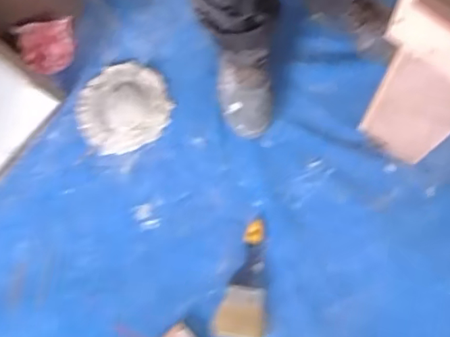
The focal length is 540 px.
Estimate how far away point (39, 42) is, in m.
1.117
